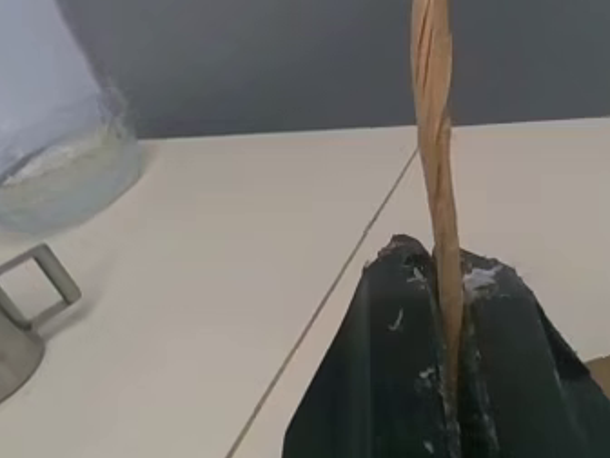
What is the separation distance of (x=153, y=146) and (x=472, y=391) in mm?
677

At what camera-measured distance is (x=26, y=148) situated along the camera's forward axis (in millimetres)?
714

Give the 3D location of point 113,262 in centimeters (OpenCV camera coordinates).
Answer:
(-14.1, 2.5, 54.4)

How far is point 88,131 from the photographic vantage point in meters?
0.72

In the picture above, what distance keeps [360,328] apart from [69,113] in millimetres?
747

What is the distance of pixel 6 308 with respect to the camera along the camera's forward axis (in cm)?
45.8

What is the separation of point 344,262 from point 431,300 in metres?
0.37

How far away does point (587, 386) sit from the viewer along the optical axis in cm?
6.5

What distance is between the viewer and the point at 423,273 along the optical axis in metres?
0.08

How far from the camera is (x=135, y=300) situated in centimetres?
49.1

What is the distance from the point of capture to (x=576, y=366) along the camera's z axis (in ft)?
0.22

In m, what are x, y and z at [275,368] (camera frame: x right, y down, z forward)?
(-0.016, 0.075, 0.388)

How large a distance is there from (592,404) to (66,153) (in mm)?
694

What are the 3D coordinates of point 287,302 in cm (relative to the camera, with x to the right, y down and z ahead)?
(-1.0, 4.4, 43.1)

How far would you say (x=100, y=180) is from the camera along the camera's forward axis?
62.7 centimetres

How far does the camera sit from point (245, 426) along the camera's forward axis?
0.36 m
